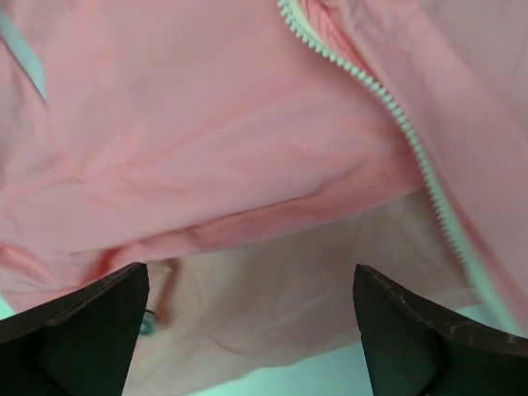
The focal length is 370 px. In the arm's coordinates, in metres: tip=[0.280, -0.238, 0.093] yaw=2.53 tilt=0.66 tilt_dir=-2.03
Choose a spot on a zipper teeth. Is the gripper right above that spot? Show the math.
Zipper teeth: at (295, 18)
Going straight down, the gripper lands at: (266, 236)
Offset right in the image ≈ 0.015 m
Offset up in the image ≈ 0.104 m
Image right, in the arm's axes = (cos(yaw), sin(yaw)) = (cos(2.53), sin(2.53)) = (-0.819, 0.574)
Image up, in the arm's axes = (-sin(yaw), cos(yaw)) = (-0.574, -0.819)
Move = offset right × image right + offset up × image up = 0.015 × (-0.819, 0.574) + 0.104 × (-0.574, -0.819) = (-0.072, -0.077) m
New position = tip + move = (0.280, -0.238) + (-0.072, -0.077) = (0.208, -0.315) m
Length of the move = √((-0.072)² + (-0.077)²) = 0.105 m
Lined up (within 0.02 m)? 0.105 ≥ 0.02, so no
